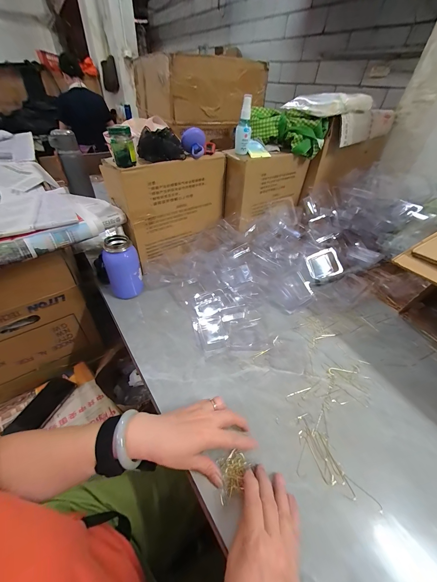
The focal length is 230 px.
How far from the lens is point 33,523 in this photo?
8.56 inches

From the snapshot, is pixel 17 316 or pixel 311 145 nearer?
pixel 17 316

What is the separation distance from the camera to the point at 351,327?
54.2 centimetres

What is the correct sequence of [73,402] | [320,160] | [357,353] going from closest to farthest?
[357,353] → [73,402] → [320,160]

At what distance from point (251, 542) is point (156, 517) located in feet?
0.811

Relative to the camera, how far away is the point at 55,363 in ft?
2.366

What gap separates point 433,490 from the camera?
0.318 metres

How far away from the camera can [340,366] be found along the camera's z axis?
0.458 meters

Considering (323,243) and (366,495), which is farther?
(323,243)

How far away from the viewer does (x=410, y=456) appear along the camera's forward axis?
1.143ft

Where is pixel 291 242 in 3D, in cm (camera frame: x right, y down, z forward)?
(21.4, -14.4, 67.5)

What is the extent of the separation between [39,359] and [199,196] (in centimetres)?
66.4

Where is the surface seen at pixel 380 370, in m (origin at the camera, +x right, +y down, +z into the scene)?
(0.330, 0.162, 0.468)

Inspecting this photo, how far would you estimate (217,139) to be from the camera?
769 mm

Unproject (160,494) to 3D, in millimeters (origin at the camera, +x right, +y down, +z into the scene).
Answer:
(-105, 370, 417)

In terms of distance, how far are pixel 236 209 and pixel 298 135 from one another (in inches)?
10.09

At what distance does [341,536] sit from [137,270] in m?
0.556

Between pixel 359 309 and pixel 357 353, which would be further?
pixel 359 309

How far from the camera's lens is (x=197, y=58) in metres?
0.643

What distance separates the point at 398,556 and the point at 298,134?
0.836 meters

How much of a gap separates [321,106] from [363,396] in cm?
70.0

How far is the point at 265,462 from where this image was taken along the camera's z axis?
33.1 centimetres

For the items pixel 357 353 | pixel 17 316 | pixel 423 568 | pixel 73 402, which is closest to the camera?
pixel 423 568
